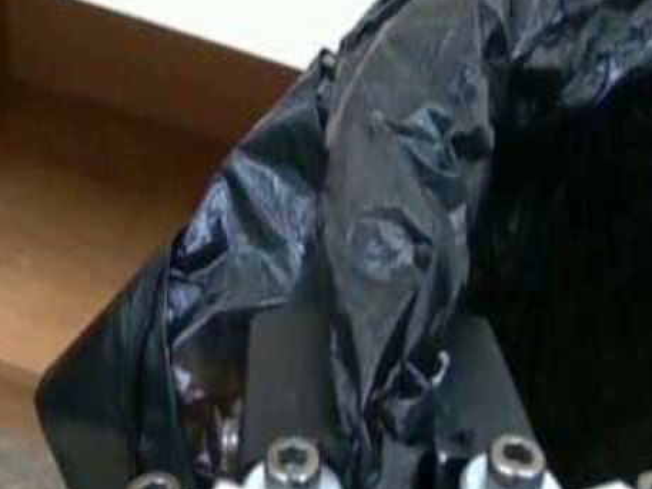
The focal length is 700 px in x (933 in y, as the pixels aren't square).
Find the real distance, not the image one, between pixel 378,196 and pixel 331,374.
0.9in

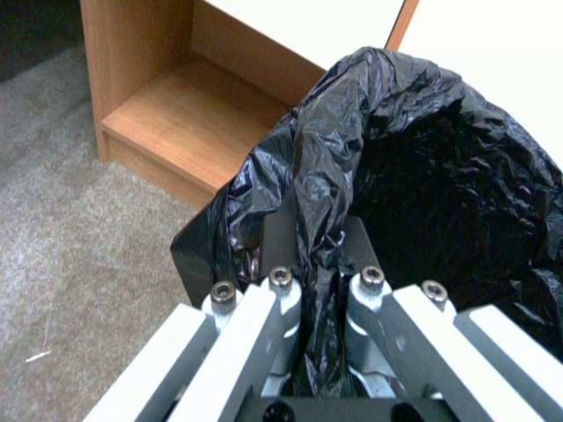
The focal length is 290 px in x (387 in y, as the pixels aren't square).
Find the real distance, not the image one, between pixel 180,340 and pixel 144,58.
21.7in

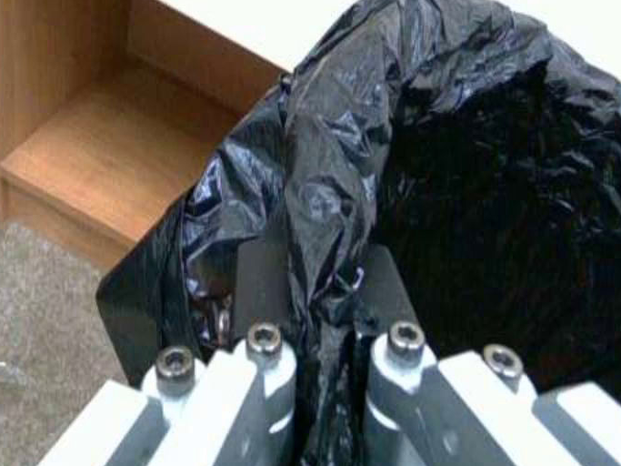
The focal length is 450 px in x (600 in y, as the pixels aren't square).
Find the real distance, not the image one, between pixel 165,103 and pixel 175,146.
3.4in

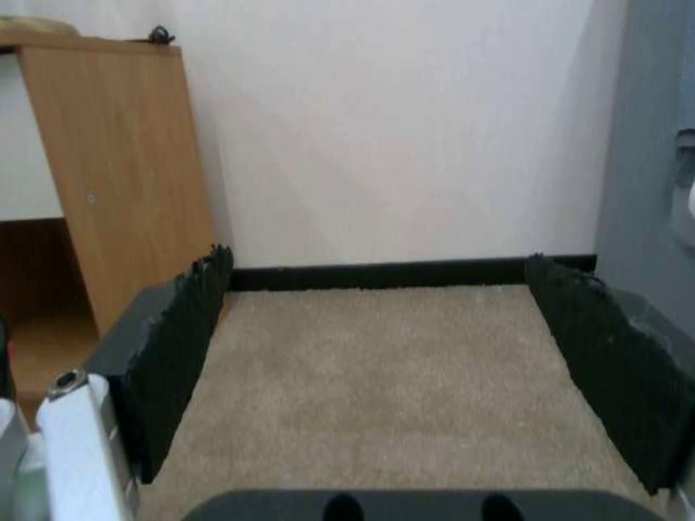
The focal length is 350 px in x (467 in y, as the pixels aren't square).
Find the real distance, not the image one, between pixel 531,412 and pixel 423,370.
6.8in

